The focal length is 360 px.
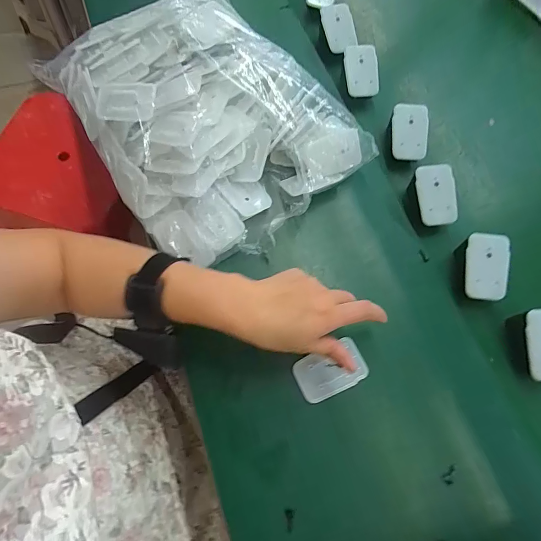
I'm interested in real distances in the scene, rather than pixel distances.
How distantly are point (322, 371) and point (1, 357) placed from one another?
10.51 inches

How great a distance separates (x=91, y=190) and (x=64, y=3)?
93.5 centimetres

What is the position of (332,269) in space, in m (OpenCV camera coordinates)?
(0.069, -0.002, 0.402)

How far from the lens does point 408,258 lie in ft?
1.357

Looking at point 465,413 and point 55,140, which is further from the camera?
point 55,140

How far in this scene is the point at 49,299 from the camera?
300mm

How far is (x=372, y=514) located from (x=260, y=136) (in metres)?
0.402

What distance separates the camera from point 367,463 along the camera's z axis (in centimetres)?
34.7

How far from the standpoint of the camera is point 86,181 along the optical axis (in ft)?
2.211

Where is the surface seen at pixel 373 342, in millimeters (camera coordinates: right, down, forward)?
(109, 75, 382)

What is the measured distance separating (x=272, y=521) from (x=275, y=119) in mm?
399

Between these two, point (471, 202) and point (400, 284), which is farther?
point (471, 202)

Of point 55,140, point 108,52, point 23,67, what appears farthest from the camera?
point 23,67

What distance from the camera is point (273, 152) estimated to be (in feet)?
1.434

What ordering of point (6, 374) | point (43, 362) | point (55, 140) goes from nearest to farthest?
point (6, 374)
point (43, 362)
point (55, 140)

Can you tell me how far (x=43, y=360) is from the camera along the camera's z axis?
0.247m

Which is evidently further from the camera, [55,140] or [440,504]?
[55,140]

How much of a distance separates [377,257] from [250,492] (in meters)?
0.272

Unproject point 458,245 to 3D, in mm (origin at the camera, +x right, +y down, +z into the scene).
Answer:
(217, -29, 418)

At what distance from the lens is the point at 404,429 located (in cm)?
35.5

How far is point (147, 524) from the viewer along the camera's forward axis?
0.366 metres

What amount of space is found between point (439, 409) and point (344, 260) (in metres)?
0.175

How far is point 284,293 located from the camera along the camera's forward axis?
31.3cm
